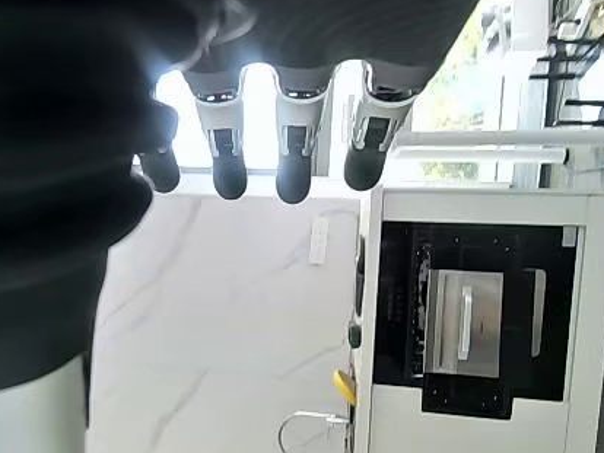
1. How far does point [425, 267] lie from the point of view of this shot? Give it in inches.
58.7 inches.
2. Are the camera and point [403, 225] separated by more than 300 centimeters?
No
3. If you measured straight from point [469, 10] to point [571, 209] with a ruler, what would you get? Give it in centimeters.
Estimated: 161.5 centimeters.
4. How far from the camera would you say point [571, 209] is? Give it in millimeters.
The camera is 1504 millimeters from point [571, 209].
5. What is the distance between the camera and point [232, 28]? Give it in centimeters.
About 7.6 centimeters.
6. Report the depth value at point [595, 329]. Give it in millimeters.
Close to 1509 millimeters.
